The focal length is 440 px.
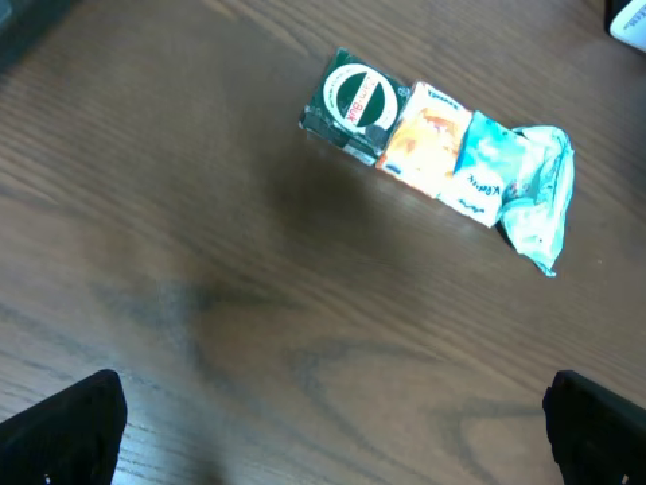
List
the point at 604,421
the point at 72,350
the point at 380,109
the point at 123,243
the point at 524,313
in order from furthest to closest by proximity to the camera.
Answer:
the point at 524,313 → the point at 380,109 → the point at 123,243 → the point at 72,350 → the point at 604,421

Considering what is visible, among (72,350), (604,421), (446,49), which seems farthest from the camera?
(446,49)

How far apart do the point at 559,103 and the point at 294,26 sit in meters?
0.249

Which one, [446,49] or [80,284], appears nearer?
[80,284]

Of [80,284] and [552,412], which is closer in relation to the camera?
[552,412]

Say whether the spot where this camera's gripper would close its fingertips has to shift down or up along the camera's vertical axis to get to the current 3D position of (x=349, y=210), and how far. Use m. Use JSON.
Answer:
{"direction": "up", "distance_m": 0.056}

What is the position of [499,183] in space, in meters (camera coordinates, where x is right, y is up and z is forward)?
(0.129, 0.043, 0.315)

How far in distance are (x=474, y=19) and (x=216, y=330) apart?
34.8 centimetres

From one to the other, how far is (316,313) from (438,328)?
0.089m

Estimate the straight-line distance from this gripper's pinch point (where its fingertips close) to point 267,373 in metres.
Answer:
0.183

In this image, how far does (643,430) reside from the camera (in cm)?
6.6

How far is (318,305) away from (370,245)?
5.7 cm

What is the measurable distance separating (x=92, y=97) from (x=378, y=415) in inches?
10.81

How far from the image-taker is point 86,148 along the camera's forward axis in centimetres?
27.2

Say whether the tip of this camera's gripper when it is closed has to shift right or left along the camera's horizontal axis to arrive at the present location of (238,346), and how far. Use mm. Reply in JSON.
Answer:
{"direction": "left", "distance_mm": 52}

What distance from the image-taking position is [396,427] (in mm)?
282

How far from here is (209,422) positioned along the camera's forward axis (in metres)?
0.254

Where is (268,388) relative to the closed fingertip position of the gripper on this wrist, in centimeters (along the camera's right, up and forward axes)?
(-3.4, -5.5, 17.2)

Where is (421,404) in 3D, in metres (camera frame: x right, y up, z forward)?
(0.066, -0.109, 0.290)

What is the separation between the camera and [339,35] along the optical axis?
34.5cm

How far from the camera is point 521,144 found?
322 millimetres

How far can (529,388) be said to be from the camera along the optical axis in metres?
0.314

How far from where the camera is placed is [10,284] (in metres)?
0.244

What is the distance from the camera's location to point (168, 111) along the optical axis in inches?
11.49

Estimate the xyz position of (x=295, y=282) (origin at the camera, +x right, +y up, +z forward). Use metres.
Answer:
(-0.018, -0.026, 0.287)

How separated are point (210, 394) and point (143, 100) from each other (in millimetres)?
192

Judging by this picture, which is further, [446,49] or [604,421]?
[446,49]
